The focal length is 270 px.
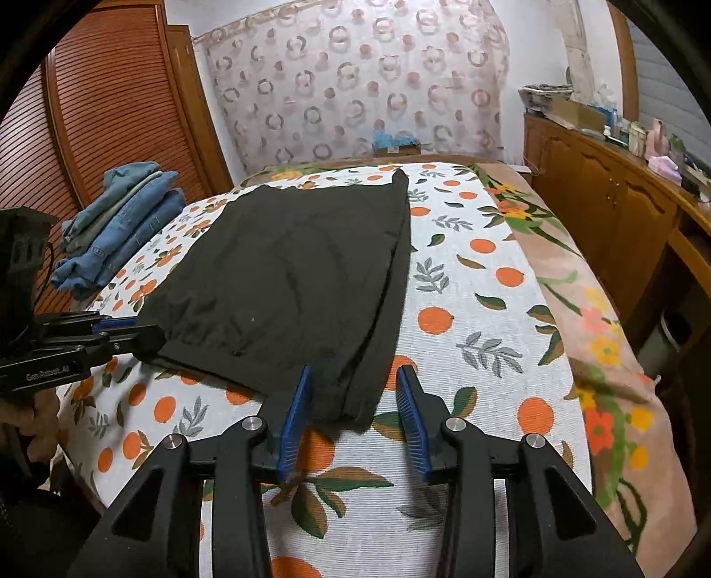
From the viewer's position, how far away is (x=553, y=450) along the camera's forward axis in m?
0.060

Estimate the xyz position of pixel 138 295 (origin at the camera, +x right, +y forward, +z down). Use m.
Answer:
(-0.251, 0.250, -0.012)

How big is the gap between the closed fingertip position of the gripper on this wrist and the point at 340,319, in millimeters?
47

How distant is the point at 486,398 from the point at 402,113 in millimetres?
2035

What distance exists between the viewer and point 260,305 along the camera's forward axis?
0.608 ft

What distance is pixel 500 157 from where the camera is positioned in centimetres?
162.7

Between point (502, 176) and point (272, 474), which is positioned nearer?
point (272, 474)

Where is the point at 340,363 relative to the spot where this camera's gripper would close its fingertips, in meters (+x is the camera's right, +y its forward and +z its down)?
(-0.008, 0.013, -0.006)

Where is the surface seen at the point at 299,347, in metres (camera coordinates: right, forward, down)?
(-0.032, 0.157, 0.024)

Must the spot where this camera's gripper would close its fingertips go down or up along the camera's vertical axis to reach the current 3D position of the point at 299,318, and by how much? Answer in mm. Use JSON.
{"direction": "up", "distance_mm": 28}

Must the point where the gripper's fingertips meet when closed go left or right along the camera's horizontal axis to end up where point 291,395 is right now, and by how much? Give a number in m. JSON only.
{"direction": "left", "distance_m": 0.025}

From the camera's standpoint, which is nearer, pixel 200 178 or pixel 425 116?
pixel 200 178

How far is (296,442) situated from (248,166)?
8.110 ft

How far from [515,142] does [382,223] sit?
2.106m

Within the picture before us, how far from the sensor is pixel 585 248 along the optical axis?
1056 millimetres

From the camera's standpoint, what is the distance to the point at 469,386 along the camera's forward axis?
0.129 metres

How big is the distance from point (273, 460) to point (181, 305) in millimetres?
177

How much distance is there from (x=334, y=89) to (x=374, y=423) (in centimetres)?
211.5

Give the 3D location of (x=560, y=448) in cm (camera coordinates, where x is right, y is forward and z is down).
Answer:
(9.7, 9.0, 6.8)

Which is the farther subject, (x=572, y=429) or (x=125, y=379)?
(x=125, y=379)

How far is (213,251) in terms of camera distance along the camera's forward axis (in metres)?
0.250

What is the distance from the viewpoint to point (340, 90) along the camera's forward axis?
152.6 cm

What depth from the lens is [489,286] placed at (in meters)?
0.175

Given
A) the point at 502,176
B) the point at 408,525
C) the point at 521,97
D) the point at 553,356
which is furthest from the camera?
the point at 521,97

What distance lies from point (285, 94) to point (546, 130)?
1.831 m

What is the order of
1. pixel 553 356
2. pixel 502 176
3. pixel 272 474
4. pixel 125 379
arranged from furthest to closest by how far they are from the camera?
pixel 502 176 → pixel 125 379 → pixel 553 356 → pixel 272 474

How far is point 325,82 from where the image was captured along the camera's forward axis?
148.8cm
